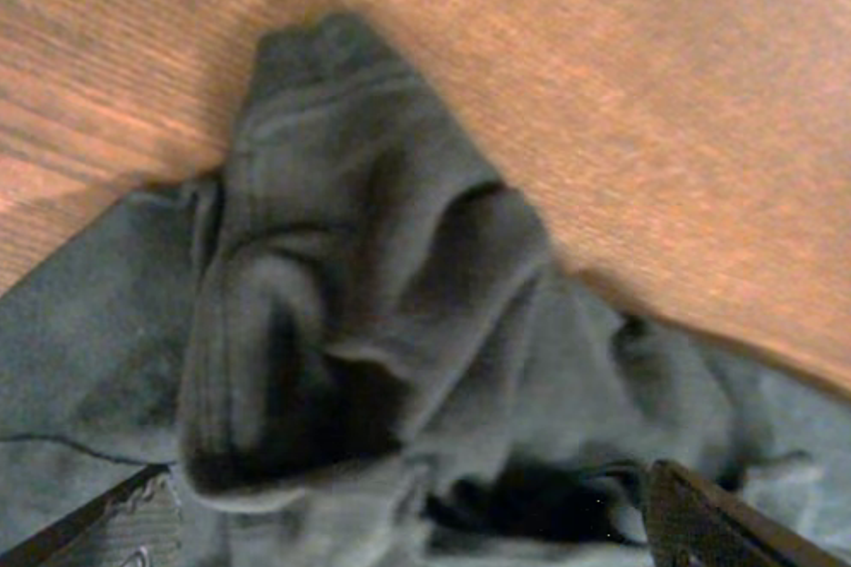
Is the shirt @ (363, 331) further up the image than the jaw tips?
yes
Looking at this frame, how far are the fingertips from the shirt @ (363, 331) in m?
0.061
